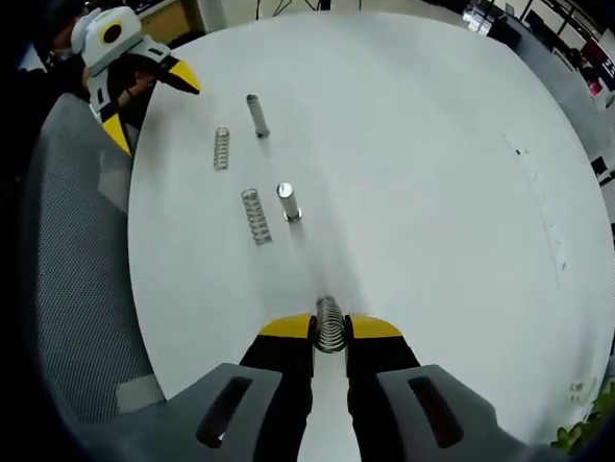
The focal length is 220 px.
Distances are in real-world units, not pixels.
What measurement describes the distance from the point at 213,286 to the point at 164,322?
0.079 meters

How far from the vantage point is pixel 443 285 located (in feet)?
0.607

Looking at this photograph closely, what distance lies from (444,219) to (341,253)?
119 millimetres

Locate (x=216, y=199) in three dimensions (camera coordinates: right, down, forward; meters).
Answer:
(-0.096, -0.032, 0.218)

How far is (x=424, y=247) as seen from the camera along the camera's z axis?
0.196 metres

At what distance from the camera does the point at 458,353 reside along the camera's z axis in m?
0.164

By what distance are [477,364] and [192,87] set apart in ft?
1.412

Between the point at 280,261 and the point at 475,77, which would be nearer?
the point at 280,261

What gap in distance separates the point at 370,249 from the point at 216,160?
0.193m

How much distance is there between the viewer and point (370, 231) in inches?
7.97

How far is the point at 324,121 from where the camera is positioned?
23.8cm

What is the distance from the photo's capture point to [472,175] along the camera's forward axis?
0.706 ft

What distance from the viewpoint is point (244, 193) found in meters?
0.218

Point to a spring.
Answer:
(329,324)

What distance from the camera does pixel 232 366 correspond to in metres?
0.061

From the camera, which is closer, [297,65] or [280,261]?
[280,261]

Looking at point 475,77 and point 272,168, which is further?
point 475,77

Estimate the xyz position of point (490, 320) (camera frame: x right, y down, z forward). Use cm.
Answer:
(20.2, 10.6, 16.9)
